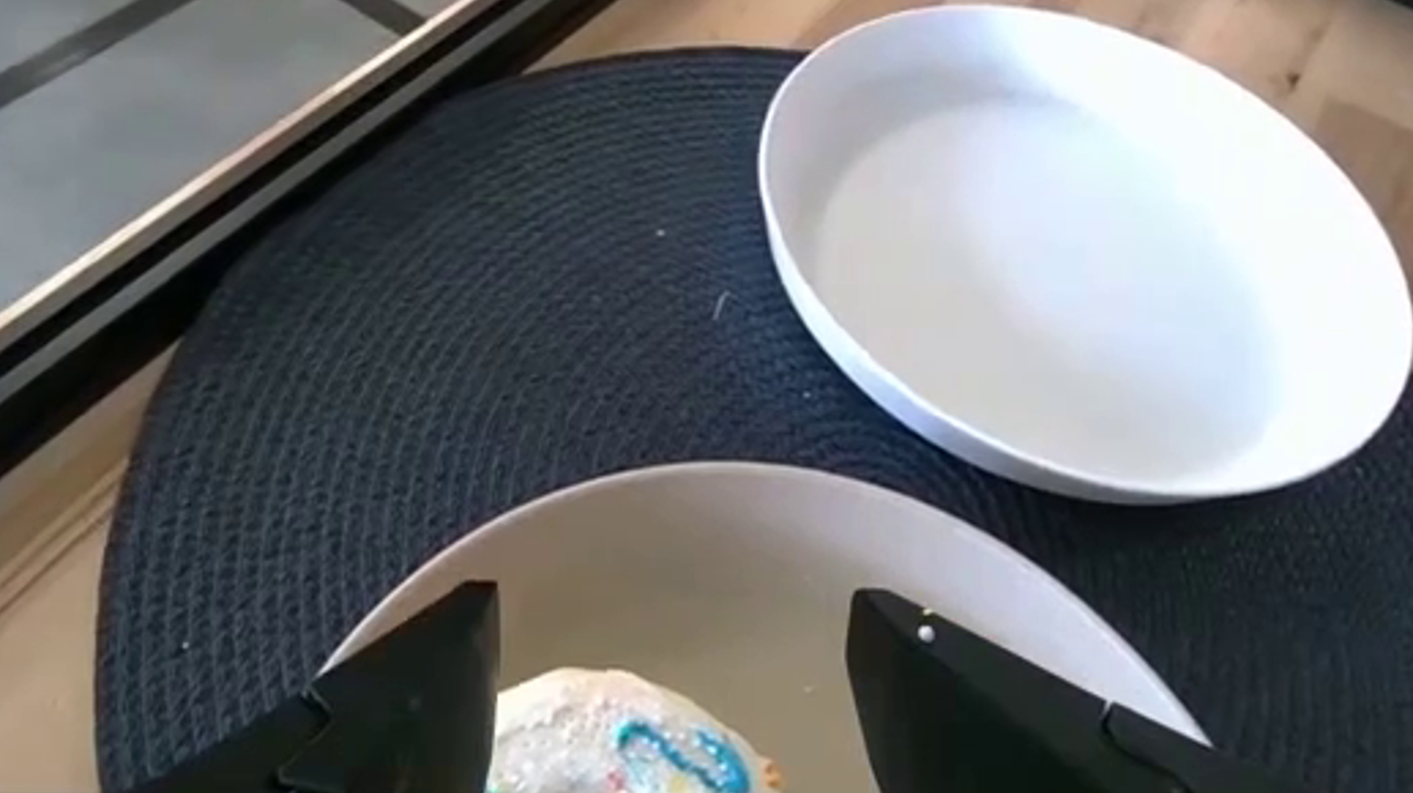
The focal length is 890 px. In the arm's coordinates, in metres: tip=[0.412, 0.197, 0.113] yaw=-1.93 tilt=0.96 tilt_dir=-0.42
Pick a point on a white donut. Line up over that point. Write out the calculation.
White donut: at (627, 786)
Going straight down, the gripper lands at: (641, 782)
Gap right in the image ≈ -0.003 m
Gap up in the image ≈ -0.001 m
Image right, in the arm's axes = (cos(yaw), sin(yaw)) = (cos(-1.93), sin(-1.93)) = (-0.352, -0.936)
Image up, in the arm's axes = (-sin(yaw), cos(yaw)) = (0.936, -0.352)
Move = gap right × image right + gap up × image up = -0.003 × (-0.352, -0.936) + (-0.001) × (0.936, -0.352) = (0.000, 0.003) m
Target = tip + move = (0.412, 0.197) + (0.000, 0.003) = (0.412, 0.200) m
Distance to move = √(0.000² + 0.003²) = 0.003 m
Lined up before the move (within 0.02 m)? 0.003 < 0.02, so yes
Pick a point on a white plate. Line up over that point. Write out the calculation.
White plate: at (1089, 266)
Going straight down, the gripper lands at: (641, 782)
Gap right in the image ≈ 0.149 m
Gap up in the image ≈ 0.171 m
Image right, in the arm's axes = (cos(yaw), sin(yaw)) = (cos(-1.93), sin(-1.93)) = (-0.352, -0.936)
Image up, in the arm's axes = (-sin(yaw), cos(yaw)) = (0.936, -0.352)
Move = gap right × image right + gap up × image up = 0.149 × (-0.352, -0.936) + 0.171 × (0.936, -0.352) = (0.108, -0.200) m
Target = tip + move = (0.412, 0.197) + (0.108, -0.200) = (0.520, -0.003) m
Distance to move = √(0.108² + (-0.200)²) = 0.227 m
Lined up before the move (within 0.02 m)? 0.227 ≥ 0.02, so no
